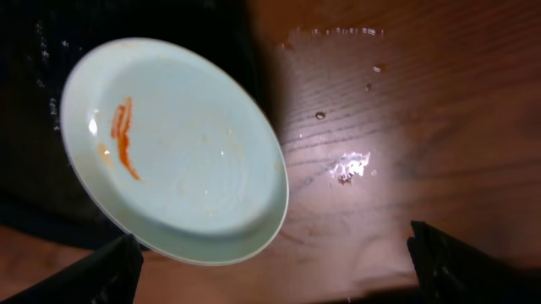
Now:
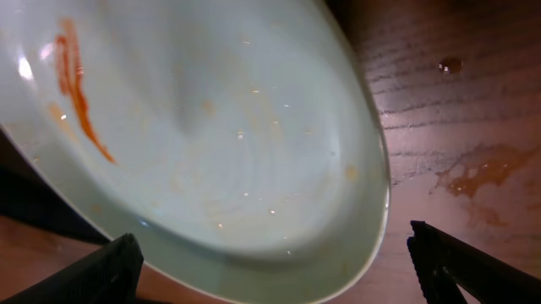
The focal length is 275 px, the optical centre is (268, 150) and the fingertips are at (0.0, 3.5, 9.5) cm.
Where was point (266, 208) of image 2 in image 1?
[237, 197]
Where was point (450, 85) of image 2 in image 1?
[323, 124]
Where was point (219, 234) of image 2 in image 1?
[209, 220]
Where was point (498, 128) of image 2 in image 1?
[350, 144]
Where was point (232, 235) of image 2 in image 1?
[218, 220]
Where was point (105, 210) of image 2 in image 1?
[129, 216]
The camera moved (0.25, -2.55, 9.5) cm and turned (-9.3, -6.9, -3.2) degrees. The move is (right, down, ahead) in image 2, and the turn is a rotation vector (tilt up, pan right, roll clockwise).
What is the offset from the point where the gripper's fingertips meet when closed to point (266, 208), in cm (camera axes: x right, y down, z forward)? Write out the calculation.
Match in image 1: (237, 197)
Lens distortion: small
Corrected for the turn = (237, 197) rotated by (9.3, 6.9, 3.2) degrees = (269, 151)
Shift in y = 151 - 208 = -57 px
Pixels from centre = 151 - 150 = 1 px
Depth = (focal length * move down - pixels from centre * move ahead) / shift = (275 * (-2.55) - 1 * 9.5) / (-57) = (-701.25 - 9.5) / (-57) = -710.75 / (-57) = 12.5 cm
Right of the camera = (x - centre x) * depth / focal length = (266 - 268) * 12.5 / 275 = -0.1 cm
Down from the camera = (y - centre y) * depth / focal length = (208 - 150) * 12.5 / 275 = 2.6 cm
Offset = (right, down, depth) - fingertips = (-0.1, 2.6, 12.5) - (0.0, 3.5, 9.5) = (-0.1, -0.9, 3.0) cm
Between the fingers? no
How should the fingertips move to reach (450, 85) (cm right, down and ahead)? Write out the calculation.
Match in image 1: (323, 124)
Lens distortion: small
Corrected for the turn = (323, 124) rotated by (9.3, 6.9, 3.2) degrees = (363, 80)
Shift in x = 363 - 450 = -87 px
Pixels from centre = 363 - 268 = 95 px
Depth = (focal length * move right - pixels from centre * move ahead) / shift = (275 * 0.25 - 95 * 9.5) / (-87) = (68.75 - 902.5) / (-87) = -833.75 / (-87) = 9.6 cm
Right of the camera = (x - centre x) * depth / focal length = (450 - 268) * 9.6 / 275 = 6.4 cm
Down from the camera = (y - centre y) * depth / focal length = (85 - 150) * 9.6 / 275 = -2.3 cm
Offset = (right, down, depth) - fingertips = (6.4, -2.3, 9.6) - (0.0, 3.5, 9.5) = (6.4, -5.8, 0.1) cm
Between the fingers? no
